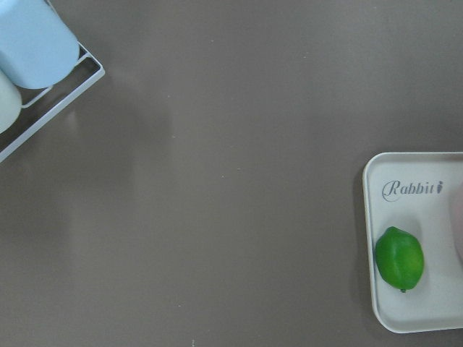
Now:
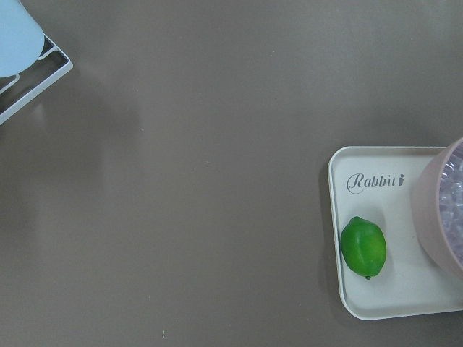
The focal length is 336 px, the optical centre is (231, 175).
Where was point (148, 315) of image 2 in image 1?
[179, 322]
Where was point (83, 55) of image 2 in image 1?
[114, 60]
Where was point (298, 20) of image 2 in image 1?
[333, 19]
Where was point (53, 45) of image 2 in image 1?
[86, 51]
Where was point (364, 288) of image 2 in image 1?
[398, 299]
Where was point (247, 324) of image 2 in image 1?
[278, 333]
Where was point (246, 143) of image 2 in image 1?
[277, 149]
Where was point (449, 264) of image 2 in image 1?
out of view
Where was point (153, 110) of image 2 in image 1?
[184, 116]
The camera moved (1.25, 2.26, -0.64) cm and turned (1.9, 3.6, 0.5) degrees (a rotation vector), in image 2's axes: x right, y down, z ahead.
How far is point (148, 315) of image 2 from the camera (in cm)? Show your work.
Match in image 1: (179, 322)
Lens distortion: small
With the camera's turn undone = (179, 322) rotated by (-1.9, -3.6, -0.5) degrees = (158, 338)
Disparity in y = 338 - 315 = 23 px
Pixels from centre = 338 - 175 = 163 px
Depth = (focal length * move down - pixels from centre * move ahead) / disparity = (336 * 2.26 - 163 * (-0.64)) / 23 = (759.36 - (-104.32)) / 23 = 863.68 / 23 = 37.6 cm
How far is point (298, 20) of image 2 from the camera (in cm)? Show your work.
Match in image 1: (333, 19)
Lens distortion: small
With the camera's turn undone = (333, 19) rotated by (-1.9, -3.6, -0.5) degrees = (308, 34)
Disparity in y = 34 - 20 = 14 px
Pixels from centre = 34 - 175 = -141 px
Depth = (focal length * move down - pixels from centre * move ahead) / disparity = (336 * 2.26 - (-141) * (-0.64)) / 14 = (759.36 - 90.24) / 14 = 669.12 / 14 = 47.8 cm
